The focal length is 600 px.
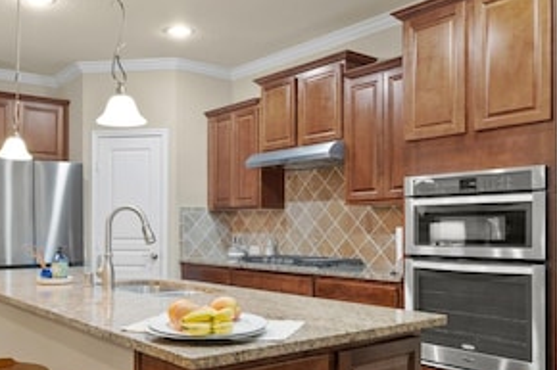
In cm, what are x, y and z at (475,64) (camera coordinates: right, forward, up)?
(98, 328, 60)

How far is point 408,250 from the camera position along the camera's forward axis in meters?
3.47

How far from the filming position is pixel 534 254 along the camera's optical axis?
2948mm

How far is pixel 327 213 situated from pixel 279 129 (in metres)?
0.77

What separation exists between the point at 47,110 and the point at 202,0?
6.99ft

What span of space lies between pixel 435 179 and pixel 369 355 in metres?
1.80

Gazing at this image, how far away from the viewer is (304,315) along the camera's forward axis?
1.96 metres

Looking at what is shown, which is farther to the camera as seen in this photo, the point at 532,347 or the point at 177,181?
the point at 177,181

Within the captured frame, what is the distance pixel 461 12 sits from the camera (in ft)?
11.0

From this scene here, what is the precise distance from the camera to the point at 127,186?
209 inches

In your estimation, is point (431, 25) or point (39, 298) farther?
point (431, 25)

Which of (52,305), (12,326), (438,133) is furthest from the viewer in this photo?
(438,133)

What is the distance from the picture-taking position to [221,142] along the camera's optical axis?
17.6 ft

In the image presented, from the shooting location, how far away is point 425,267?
339 centimetres

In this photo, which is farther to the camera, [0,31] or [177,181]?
[177,181]

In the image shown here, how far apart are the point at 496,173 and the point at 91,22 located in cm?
298

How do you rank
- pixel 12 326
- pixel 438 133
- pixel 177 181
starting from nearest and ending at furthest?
pixel 12 326 → pixel 438 133 → pixel 177 181

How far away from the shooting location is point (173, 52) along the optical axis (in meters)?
5.24

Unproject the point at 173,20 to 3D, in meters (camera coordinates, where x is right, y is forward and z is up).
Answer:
(-0.79, 4.47, 1.19)

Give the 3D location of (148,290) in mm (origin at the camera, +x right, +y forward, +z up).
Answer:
(-650, 2879, -528)

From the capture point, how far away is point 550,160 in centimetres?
299

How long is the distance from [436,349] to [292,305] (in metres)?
1.49

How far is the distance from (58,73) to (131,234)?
5.84 feet
